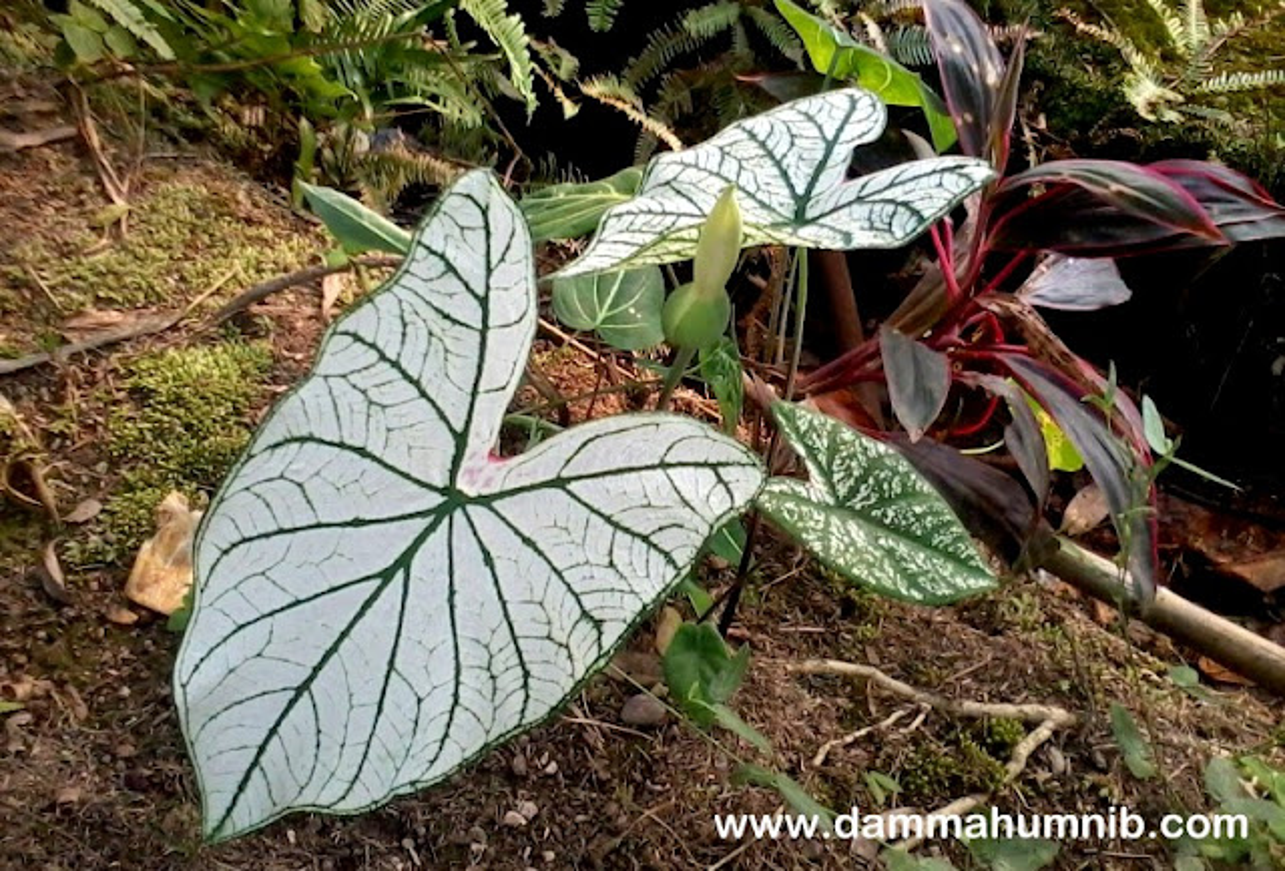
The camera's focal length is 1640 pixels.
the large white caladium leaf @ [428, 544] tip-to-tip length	26.5 centimeters.
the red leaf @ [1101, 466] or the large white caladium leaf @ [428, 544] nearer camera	The large white caladium leaf.
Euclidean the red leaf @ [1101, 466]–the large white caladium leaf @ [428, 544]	37.5 centimeters.
